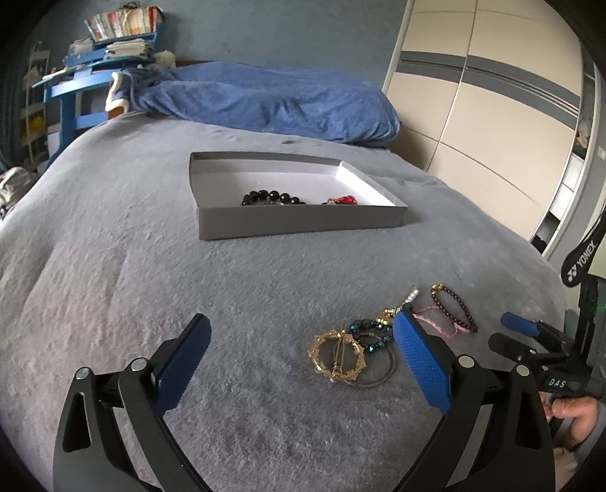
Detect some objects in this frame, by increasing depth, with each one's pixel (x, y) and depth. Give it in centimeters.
gold hair clip: [336, 374]; 13.2 cm
dark beaded bracelet: [360, 329]; 16.7 cm
dark beaded bracelet: [471, 326]; 18.8 cm
black bead bracelet: [273, 197]; 30.5 cm
gray box: [337, 196]; 37.9 cm
blue blanket: [332, 105]; 95.0 cm

